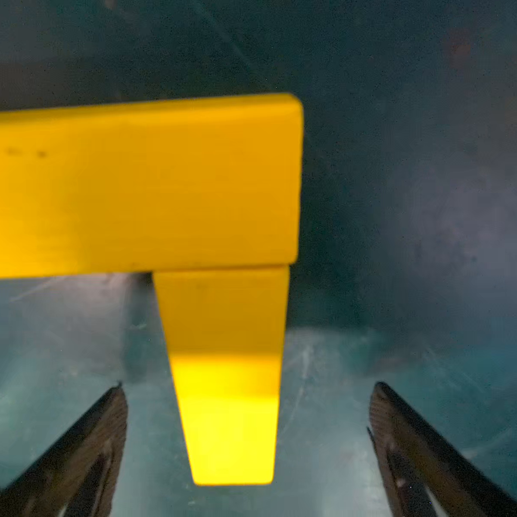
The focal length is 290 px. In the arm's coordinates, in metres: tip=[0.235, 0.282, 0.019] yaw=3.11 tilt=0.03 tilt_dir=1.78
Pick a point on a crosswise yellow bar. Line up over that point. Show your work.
Crosswise yellow bar: at (54, 188)
Where the gripper would land: (242, 416)
Error right in the picture: about -0.033 m
Error up in the picture: about 0.074 m
Picture right, in the arm's axes = (cos(yaw), sin(yaw)) = (cos(3.11), sin(3.11)) = (-1.000, 0.032)
Picture up, in the arm's axes = (-sin(yaw), cos(yaw)) = (-0.032, -1.000)
Move = error right * picture right + error up * picture up = -0.033 * (-1.000, 0.032) + 0.074 * (-0.032, -1.000) = (0.031, -0.075) m
Goal = tip + move = (0.235, 0.282) + (0.031, -0.075) = (0.266, 0.207) m
Length of the move = sqrt(0.031^2 + (-0.075)^2) = 0.081 m
Already lined up (within 0.02 m)? 0.081 >= 0.02, so no
